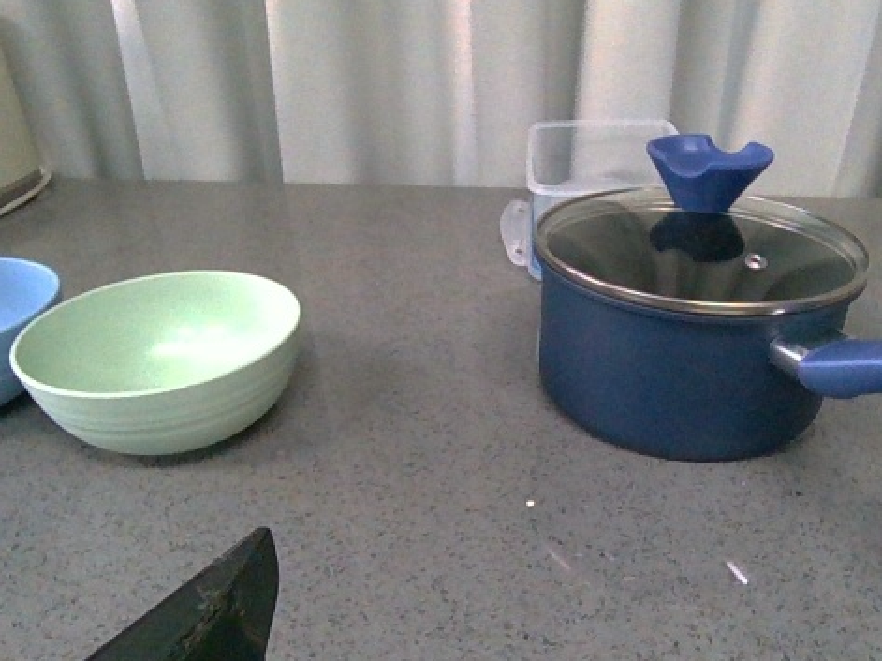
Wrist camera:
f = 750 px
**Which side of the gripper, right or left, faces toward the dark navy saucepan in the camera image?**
right

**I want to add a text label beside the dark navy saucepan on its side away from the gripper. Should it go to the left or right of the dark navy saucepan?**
right

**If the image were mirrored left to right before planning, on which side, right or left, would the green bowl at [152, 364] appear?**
right

